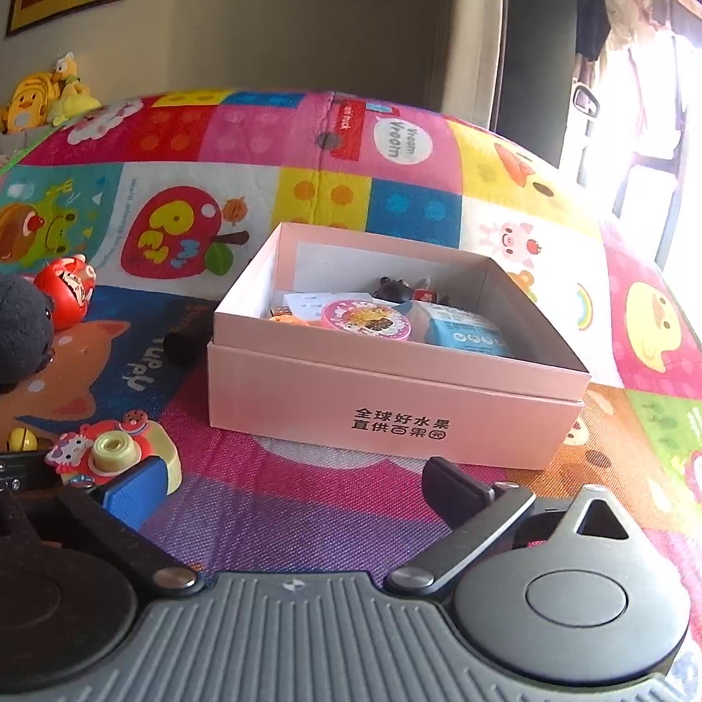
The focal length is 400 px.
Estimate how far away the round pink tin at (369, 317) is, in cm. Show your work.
True span ≈ 5.5 cm
Edges: (322, 309), (410, 325)
Span in the image = √((410 - 322)² + (325 - 309)²) = 89 px
Depth = focal length · true span / span in the image = 400 · 5.5 / 89 = 24.7 cm
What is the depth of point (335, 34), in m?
0.90
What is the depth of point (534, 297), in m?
0.36
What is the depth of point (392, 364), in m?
0.18
